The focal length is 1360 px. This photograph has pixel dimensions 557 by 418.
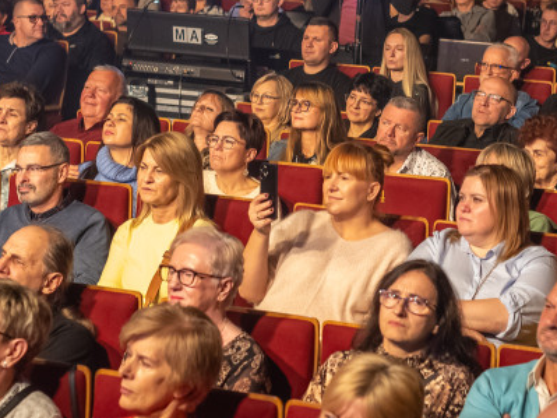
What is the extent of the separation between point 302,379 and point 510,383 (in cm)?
58

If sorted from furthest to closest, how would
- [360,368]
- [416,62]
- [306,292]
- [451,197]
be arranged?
[416,62] > [451,197] > [306,292] > [360,368]

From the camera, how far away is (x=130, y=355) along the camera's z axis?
2.63m

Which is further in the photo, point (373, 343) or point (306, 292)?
point (306, 292)

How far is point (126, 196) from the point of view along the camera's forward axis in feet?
14.8

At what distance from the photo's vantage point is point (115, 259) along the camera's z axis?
4.09 m

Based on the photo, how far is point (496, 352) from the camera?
3.12 metres

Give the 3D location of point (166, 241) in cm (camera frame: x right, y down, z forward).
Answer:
(-32, 9, 398)

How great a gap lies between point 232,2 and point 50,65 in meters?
3.64

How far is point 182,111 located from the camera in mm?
6968

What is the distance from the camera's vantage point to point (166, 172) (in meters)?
4.01

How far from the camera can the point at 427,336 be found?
300 centimetres

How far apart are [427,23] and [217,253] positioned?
4074 mm

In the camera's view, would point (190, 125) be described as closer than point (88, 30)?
Yes

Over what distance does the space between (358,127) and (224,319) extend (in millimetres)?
2442

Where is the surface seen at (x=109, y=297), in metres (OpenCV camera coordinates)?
(-0.43, 0.22, 3.51)

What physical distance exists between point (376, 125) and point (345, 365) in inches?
129

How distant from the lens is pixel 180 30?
684cm

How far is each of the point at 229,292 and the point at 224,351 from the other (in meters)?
0.21

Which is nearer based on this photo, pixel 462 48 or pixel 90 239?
pixel 90 239

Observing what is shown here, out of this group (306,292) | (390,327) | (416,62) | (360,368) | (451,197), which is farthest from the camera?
(416,62)

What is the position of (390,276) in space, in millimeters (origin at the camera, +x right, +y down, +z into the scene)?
(247, 148, 3016)

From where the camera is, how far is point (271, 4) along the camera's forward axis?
6.86 meters
